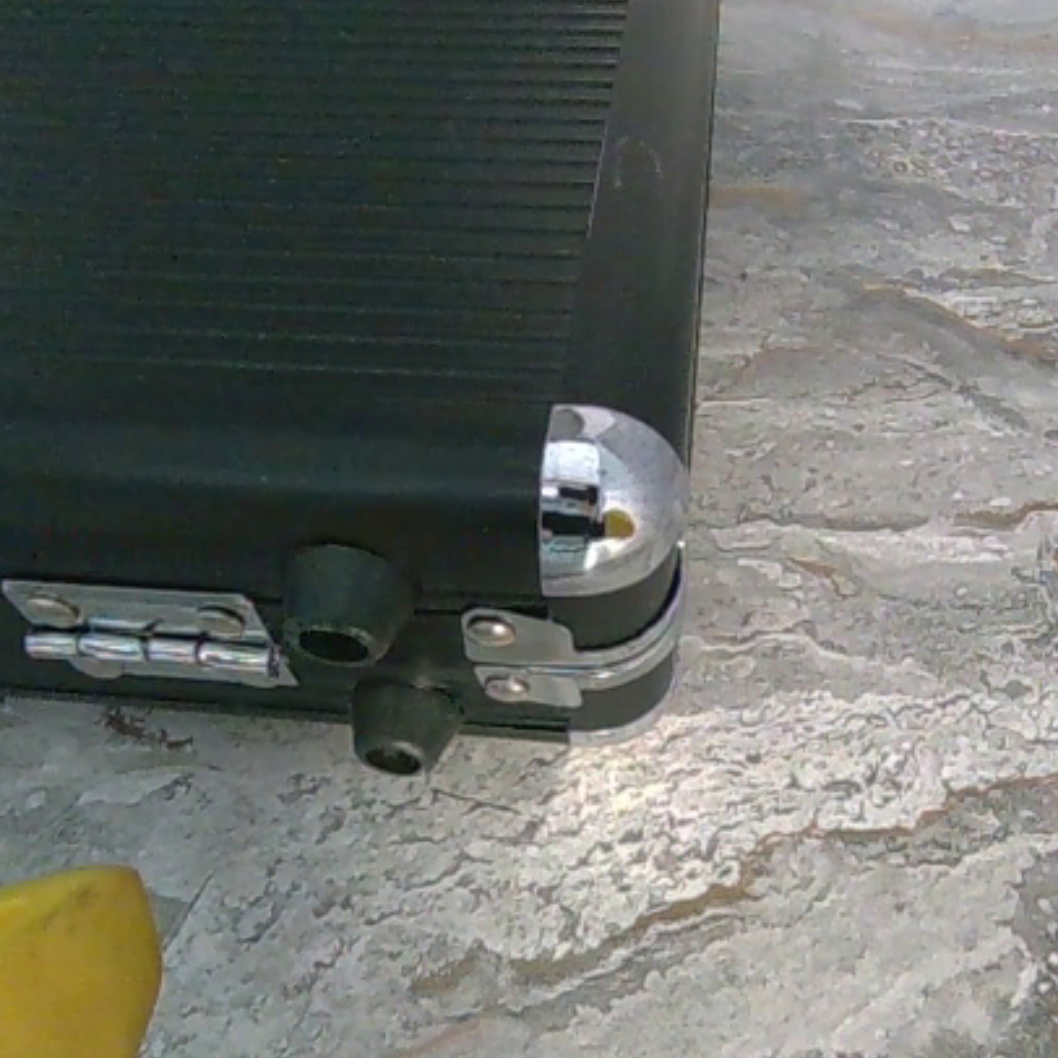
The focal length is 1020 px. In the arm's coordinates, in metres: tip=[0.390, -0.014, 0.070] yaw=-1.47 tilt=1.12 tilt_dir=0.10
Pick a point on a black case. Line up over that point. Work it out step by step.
Black case: pixel (230, 238)
Where the gripper would land: (661, 1041)
Error right in the image ≈ -0.053 m
Error up in the image ≈ 0.079 m
Image right, in the arm's axes = (cos(yaw), sin(yaw)) = (cos(-1.47), sin(-1.47)) = (0.101, -0.995)
Image up, in the arm's axes = (-sin(yaw), cos(yaw)) = (0.995, 0.101)
Move = error right · image right + error up · image up = -0.053 · (0.101, -0.995) + 0.079 · (0.995, 0.101) = (0.073, 0.061) m
New position = tip + move = (0.390, -0.014) + (0.073, 0.061) = (0.463, 0.047) m
Distance to move = √(0.073² + 0.061²) = 0.095 m
Lined up already (within 0.02 m)? 0.095 ≥ 0.02, so no
